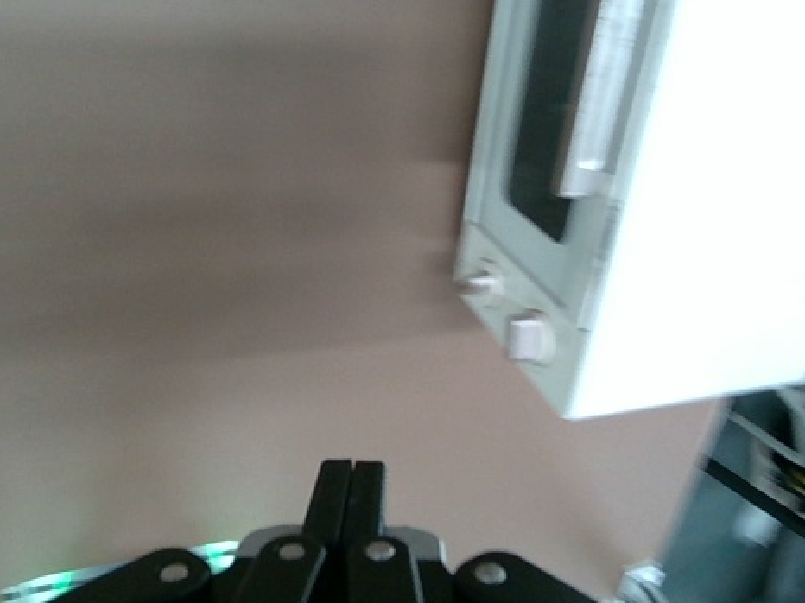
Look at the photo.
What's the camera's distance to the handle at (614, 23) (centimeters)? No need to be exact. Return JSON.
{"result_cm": 31}
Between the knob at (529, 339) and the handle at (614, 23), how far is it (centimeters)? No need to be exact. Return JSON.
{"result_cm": 20}
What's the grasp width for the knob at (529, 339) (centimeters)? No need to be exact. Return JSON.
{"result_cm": 3}
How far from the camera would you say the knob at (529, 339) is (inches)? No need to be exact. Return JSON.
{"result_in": 17}
